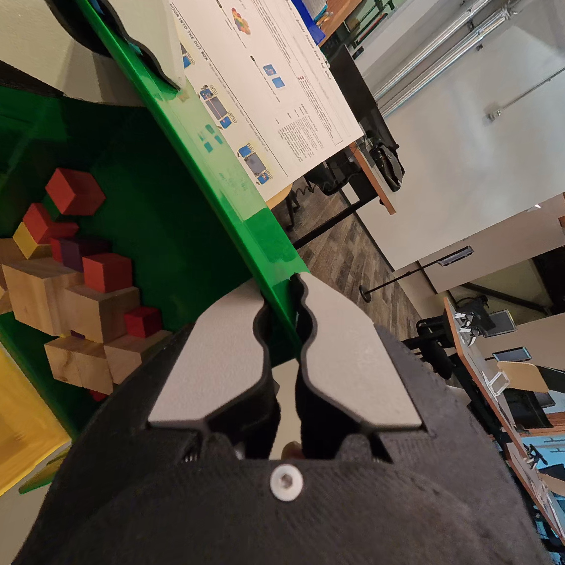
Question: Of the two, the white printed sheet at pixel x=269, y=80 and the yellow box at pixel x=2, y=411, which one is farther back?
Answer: The white printed sheet.

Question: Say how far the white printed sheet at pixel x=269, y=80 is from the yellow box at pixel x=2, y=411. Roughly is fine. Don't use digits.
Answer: Fifty-six centimetres.

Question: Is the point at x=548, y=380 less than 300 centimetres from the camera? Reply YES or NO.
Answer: YES.

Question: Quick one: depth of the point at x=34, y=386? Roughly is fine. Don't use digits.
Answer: Twenty-five centimetres.

